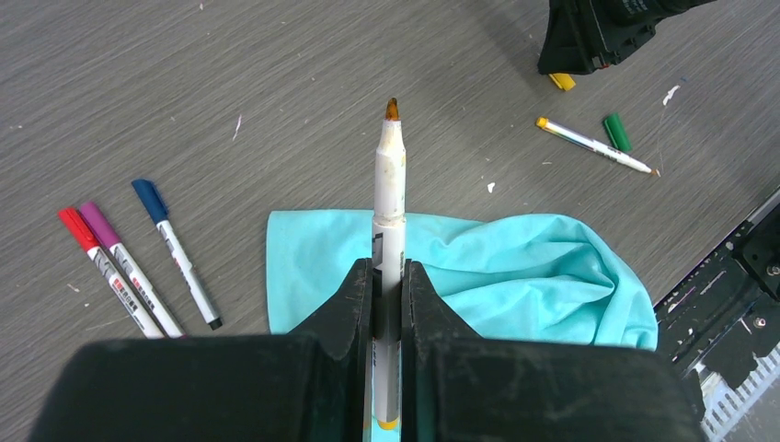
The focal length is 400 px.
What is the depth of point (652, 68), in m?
0.43
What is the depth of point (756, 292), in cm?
40.2
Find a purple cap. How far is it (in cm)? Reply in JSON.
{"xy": [93, 216], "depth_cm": 32.0}
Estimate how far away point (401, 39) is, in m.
0.39
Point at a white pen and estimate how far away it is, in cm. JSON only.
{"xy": [388, 223], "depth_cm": 10.8}
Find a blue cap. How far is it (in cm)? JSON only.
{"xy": [144, 188], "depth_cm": 32.8}
